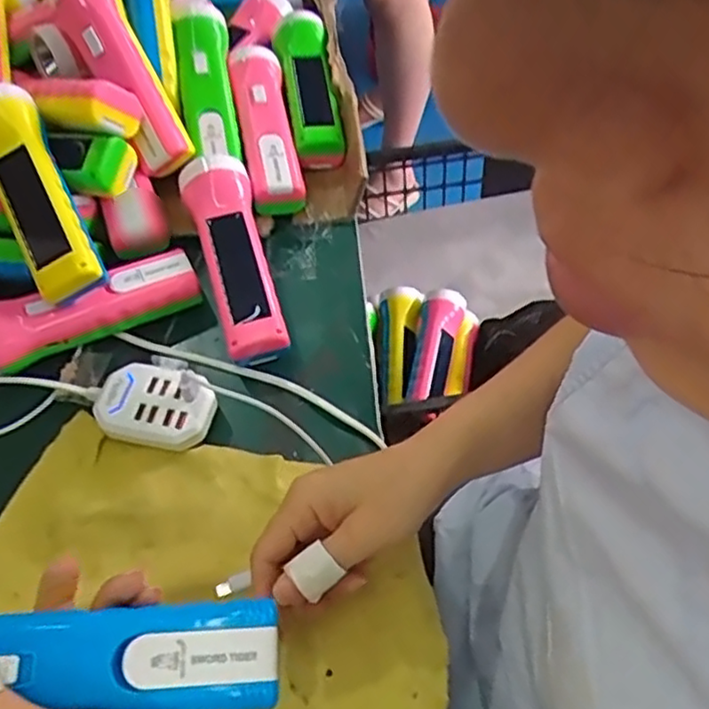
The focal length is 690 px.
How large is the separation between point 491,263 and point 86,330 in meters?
0.619

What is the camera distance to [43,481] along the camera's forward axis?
0.437 meters

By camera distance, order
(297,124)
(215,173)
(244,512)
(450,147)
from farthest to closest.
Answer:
(450,147), (297,124), (215,173), (244,512)

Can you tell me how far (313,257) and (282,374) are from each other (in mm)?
116

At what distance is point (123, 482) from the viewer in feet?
1.421

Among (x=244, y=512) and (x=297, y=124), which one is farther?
(x=297, y=124)

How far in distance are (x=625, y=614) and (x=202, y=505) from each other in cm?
26.2

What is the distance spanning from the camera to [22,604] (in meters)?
0.407

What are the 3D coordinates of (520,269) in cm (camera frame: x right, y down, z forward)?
(22.9, -11.7, 95.3)

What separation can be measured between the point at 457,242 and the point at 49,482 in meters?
0.717

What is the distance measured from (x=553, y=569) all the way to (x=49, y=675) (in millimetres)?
219

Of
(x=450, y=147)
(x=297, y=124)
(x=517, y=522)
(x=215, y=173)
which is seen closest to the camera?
(x=517, y=522)

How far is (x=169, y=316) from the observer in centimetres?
51.2

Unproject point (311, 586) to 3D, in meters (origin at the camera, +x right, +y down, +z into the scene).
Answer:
(-0.022, 0.119, 0.352)

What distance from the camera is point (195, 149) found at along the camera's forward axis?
1.781 feet

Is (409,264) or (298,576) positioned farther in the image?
(409,264)

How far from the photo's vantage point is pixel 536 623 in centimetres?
35.8

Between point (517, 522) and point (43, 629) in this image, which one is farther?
point (517, 522)

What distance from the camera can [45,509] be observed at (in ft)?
1.384

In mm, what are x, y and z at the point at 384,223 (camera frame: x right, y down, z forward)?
(43, -191, 1002)

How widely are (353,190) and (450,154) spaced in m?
0.440

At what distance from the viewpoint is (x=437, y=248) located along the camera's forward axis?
1.011m

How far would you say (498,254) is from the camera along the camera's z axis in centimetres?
96.1
